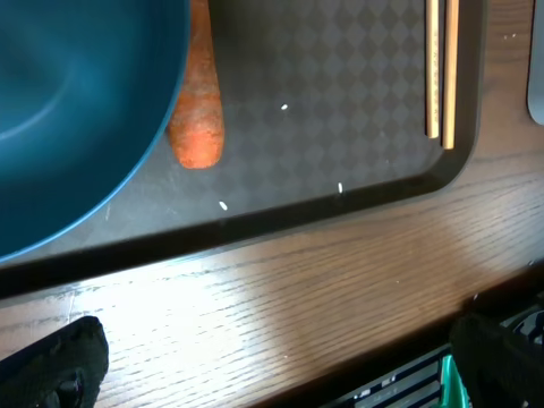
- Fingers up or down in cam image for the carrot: Up
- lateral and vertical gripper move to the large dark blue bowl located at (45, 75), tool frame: 10.6 cm to the left / 5.2 cm up
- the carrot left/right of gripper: Left
